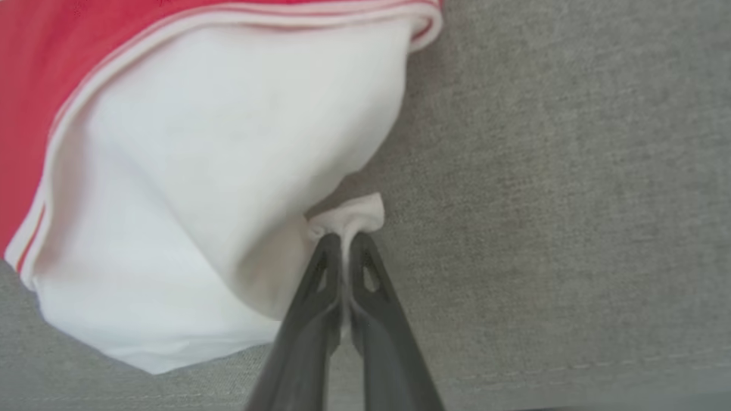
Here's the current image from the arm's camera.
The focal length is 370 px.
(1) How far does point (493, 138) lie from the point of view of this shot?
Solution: Roughly 9.1 centimeters.
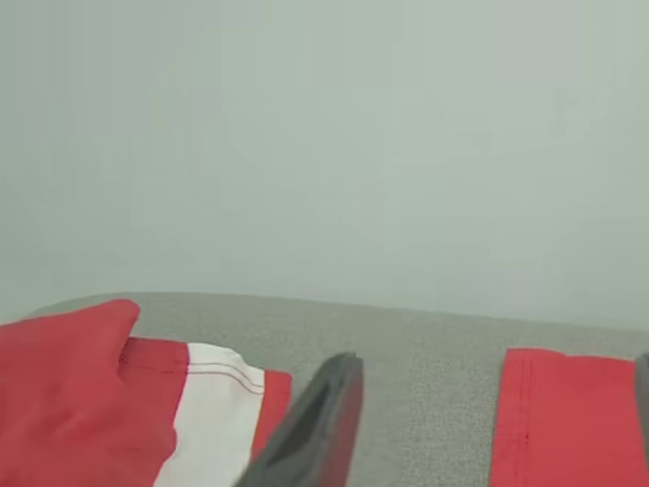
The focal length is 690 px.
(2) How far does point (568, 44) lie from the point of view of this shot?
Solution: Roughly 55.2 centimeters.
